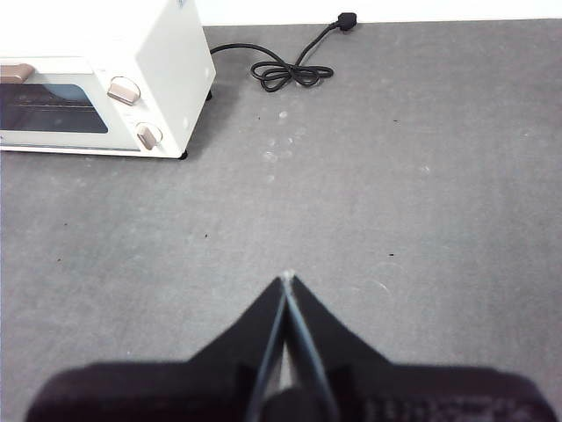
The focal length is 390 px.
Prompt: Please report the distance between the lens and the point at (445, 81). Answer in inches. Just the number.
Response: 26.4

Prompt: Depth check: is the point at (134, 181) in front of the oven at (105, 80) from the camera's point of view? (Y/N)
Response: N

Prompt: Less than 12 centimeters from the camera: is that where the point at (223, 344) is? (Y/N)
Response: Y

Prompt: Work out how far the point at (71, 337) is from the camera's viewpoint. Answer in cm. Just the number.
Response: 47.7

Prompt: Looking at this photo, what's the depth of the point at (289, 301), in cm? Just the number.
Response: 10.9

